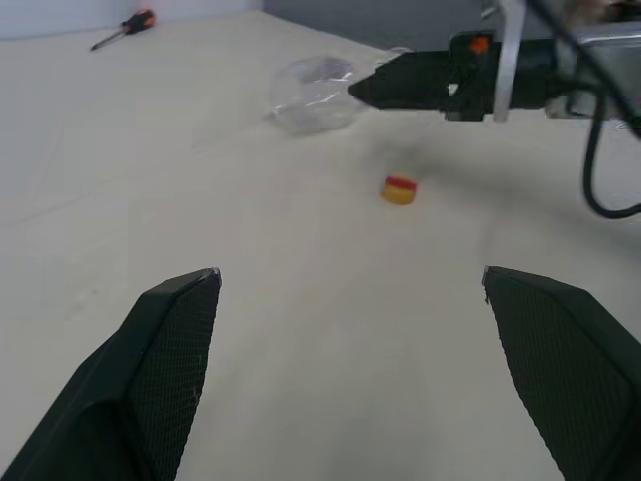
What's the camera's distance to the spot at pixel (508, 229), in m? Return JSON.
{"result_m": 0.320}
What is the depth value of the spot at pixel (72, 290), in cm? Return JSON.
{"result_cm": 23.7}
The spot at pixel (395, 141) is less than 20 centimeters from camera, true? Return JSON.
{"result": false}
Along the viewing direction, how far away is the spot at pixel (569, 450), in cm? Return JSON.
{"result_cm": 6.9}
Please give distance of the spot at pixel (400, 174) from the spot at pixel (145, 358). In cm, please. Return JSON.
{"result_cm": 33.6}
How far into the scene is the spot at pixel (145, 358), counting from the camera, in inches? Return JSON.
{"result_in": 2.5}
